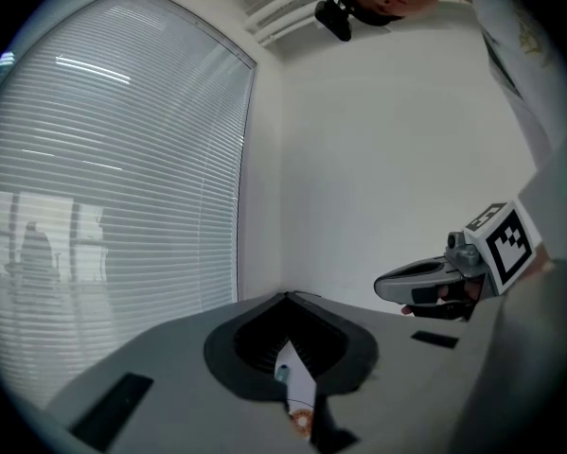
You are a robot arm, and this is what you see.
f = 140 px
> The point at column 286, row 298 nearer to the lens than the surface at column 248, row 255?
Yes.
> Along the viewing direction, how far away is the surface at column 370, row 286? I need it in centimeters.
It's about 52.8 cm away.
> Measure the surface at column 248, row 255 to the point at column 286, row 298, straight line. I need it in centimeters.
It comes to 54.0 cm.
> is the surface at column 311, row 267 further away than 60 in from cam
No.
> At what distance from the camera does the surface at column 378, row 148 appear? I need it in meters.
0.542 m.
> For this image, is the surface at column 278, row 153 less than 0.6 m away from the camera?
No.
